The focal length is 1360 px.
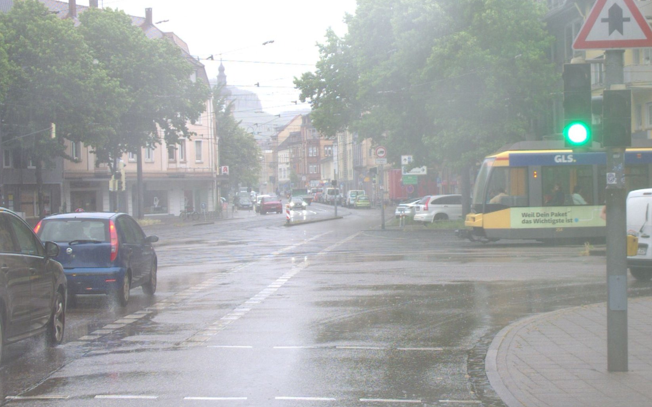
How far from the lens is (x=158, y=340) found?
16.0m

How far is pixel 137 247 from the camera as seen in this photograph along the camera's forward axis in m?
21.0

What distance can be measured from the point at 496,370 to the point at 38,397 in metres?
4.57

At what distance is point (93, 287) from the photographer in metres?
20.3

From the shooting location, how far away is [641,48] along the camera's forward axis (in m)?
12.9

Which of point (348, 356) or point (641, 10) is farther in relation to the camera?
point (348, 356)

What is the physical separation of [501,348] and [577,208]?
27666 millimetres

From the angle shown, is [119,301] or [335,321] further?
[119,301]

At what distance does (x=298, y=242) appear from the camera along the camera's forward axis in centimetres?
7791

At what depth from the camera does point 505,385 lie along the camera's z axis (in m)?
12.6

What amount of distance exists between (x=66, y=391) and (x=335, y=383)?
2366mm

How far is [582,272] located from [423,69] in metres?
56.4

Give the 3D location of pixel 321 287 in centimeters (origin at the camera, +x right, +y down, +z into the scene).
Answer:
(-8, 155, 2527)

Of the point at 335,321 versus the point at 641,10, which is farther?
the point at 335,321

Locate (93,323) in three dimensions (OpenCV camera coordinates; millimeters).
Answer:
(-3488, 1795, 20296)

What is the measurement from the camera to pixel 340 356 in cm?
1433

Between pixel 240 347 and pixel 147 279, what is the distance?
6.76 m

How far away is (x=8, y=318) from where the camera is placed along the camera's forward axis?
41.4ft

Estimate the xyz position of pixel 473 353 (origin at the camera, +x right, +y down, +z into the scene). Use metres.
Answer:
(1.65, 1.66, 15.14)

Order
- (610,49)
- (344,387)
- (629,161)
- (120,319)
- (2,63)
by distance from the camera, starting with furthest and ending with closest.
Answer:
1. (2,63)
2. (629,161)
3. (120,319)
4. (610,49)
5. (344,387)

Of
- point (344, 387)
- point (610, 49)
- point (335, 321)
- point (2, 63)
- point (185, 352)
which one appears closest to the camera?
point (344, 387)

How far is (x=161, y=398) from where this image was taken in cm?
1103

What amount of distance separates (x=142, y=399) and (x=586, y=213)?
107ft
